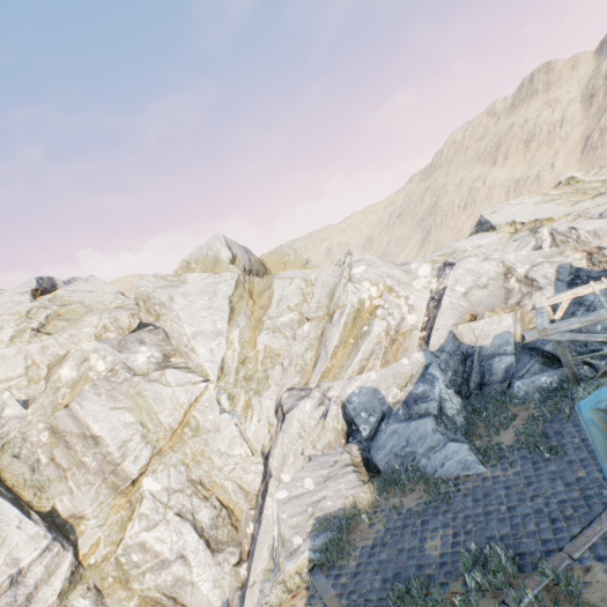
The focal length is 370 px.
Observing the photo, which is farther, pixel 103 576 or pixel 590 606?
pixel 103 576

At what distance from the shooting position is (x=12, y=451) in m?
19.5

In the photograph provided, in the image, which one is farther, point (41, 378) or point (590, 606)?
point (41, 378)

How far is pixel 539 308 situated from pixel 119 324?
22.7 m

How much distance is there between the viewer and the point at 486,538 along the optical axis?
7.19m

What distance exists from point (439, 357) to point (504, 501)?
765cm

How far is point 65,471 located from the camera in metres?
19.1

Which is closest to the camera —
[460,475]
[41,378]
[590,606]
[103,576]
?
[590,606]

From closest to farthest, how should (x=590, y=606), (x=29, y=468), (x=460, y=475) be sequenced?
1. (x=590, y=606)
2. (x=460, y=475)
3. (x=29, y=468)

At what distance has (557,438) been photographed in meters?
9.06

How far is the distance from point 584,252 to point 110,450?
24.0 m

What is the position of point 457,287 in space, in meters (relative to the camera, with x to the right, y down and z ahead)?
(7.19, -0.71, 16.80)

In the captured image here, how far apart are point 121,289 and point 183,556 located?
66.7 metres

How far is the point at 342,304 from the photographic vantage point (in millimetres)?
18018

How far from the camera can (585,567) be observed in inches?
224

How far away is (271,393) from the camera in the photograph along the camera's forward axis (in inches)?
755

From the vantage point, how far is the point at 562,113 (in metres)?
76.2

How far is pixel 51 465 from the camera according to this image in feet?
63.5

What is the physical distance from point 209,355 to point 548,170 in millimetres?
73312

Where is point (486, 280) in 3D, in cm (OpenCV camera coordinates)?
(847, -103, 1660)

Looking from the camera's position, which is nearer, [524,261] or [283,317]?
[524,261]

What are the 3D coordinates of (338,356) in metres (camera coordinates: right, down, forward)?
(1.67, 2.54, 17.18)

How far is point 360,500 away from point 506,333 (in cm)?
868
